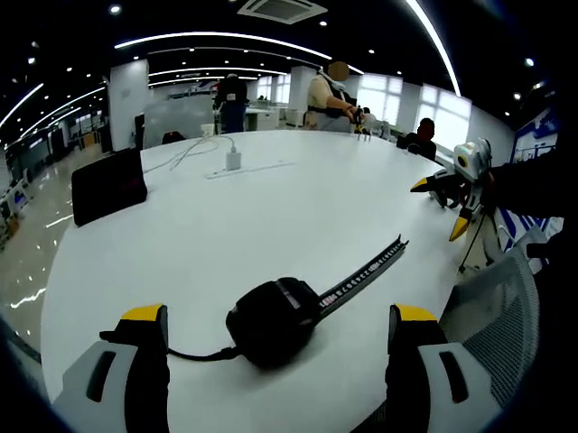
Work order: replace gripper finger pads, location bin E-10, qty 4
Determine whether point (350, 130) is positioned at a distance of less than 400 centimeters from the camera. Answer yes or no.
yes

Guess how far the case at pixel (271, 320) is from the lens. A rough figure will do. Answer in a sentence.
In camera coordinates, the case at pixel (271, 320) has a depth of 13 centimeters.

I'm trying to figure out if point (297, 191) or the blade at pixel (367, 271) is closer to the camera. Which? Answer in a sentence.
From the camera's viewpoint, the closer of point (297, 191) and the blade at pixel (367, 271) is the blade at pixel (367, 271).

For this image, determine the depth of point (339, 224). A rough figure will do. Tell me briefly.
The z-distance from the camera to point (339, 224) is 38 centimeters.

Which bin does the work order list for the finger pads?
The work order lists bin E-10.

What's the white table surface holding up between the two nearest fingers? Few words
a black object with a marked strip

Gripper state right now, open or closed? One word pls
Open

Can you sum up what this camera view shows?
A wide-angle view from a gripper over a white table in a large office or lab, with a black object with a marked strip sticking out of it in front and people in the background.

